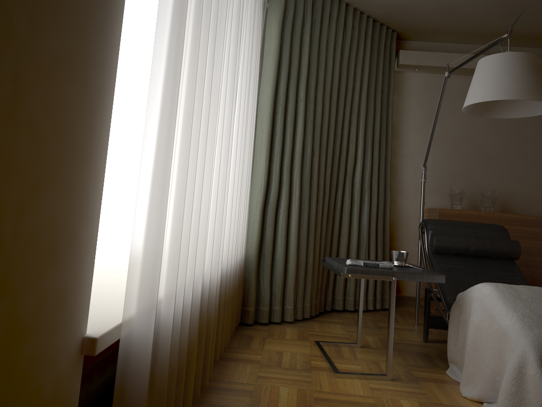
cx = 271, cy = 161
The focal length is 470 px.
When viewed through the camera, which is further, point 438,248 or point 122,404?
point 438,248

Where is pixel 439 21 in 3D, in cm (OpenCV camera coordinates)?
(143, -119, 399)

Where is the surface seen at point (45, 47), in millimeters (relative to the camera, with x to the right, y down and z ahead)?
(-371, -187, 769)

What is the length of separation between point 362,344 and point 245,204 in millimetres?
1114

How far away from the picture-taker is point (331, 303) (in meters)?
3.70

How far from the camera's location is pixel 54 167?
825 mm

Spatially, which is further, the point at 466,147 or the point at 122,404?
the point at 466,147

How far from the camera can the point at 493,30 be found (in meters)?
4.07

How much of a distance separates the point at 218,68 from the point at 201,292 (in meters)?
0.83

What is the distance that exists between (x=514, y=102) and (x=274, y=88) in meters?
1.49

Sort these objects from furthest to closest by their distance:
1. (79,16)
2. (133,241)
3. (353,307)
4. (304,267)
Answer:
1. (353,307)
2. (304,267)
3. (133,241)
4. (79,16)

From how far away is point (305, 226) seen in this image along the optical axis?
11.0 feet

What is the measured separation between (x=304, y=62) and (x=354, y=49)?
0.65 meters

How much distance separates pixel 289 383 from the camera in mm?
2120

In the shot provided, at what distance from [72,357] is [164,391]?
0.38m

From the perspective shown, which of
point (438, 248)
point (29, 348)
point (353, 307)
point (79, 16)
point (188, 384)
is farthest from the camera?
point (353, 307)

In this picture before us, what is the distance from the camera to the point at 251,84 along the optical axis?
110 inches

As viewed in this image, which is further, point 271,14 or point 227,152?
point 271,14

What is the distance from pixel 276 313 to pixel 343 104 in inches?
66.7

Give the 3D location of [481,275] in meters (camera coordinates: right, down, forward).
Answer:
(1.34, 0.73, 2.97)

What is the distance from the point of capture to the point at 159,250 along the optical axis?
1106 mm

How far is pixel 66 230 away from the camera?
2.90 feet

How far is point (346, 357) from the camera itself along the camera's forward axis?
2.58 metres
